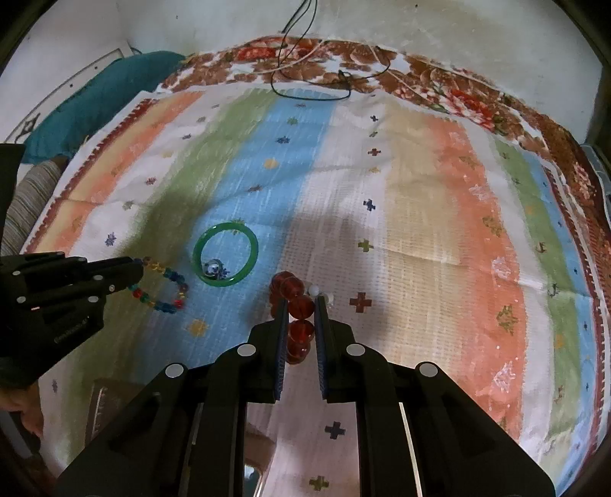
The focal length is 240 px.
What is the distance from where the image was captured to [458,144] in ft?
1.162

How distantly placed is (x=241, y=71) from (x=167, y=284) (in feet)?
2.055

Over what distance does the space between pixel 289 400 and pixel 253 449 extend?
57 mm

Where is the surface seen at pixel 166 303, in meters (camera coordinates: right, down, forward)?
(-0.143, 0.055, 0.207)

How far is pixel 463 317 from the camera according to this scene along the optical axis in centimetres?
19.3

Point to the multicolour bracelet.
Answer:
(162, 285)

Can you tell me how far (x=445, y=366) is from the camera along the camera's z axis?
17.1 cm

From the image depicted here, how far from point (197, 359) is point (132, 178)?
322 mm

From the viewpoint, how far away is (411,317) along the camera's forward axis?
19.6 centimetres

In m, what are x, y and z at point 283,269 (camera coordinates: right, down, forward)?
(-0.021, 0.019, 0.225)

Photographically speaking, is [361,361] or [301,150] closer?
[361,361]

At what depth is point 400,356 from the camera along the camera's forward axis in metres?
0.178

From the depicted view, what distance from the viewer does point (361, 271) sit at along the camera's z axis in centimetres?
22.0

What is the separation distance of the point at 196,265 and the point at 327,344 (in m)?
0.193

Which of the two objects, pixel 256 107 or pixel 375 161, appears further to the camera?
pixel 256 107

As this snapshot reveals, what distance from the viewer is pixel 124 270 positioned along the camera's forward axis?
0.135 m

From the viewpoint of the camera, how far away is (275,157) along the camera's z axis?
315 millimetres

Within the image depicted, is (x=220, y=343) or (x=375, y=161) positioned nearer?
(x=220, y=343)
